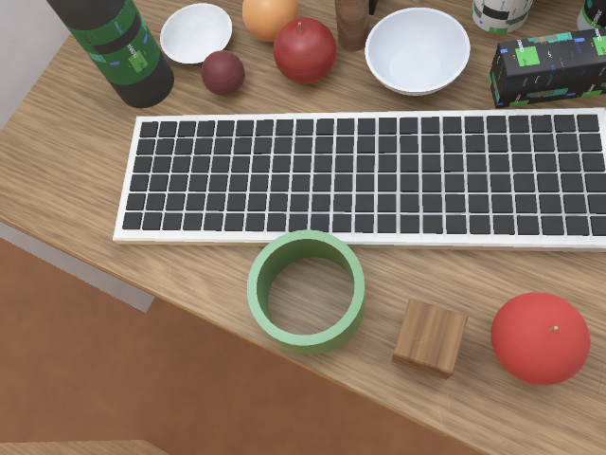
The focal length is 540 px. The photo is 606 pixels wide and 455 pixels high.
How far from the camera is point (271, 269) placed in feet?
1.48

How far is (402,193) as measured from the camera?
0.47 m

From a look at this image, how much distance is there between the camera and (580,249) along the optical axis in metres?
0.44

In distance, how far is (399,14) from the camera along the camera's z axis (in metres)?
0.52

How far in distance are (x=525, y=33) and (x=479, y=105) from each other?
0.307 feet

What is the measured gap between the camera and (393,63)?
0.53 m

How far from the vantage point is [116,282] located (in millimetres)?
1189

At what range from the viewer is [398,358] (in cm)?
40.5

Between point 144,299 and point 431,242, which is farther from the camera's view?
point 144,299

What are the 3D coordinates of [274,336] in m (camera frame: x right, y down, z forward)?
(-0.022, 0.081, 0.404)

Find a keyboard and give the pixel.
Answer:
(370,179)

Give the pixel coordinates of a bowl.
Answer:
[195, 32]

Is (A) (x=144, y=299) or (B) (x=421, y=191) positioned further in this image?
(A) (x=144, y=299)

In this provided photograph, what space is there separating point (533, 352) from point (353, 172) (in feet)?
0.68

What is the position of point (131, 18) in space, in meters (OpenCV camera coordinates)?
(-0.147, -0.179, 0.464)

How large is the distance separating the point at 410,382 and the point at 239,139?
0.26m

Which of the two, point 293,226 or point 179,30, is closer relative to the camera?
point 293,226

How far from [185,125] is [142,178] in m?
0.07

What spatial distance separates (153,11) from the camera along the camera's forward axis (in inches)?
23.52
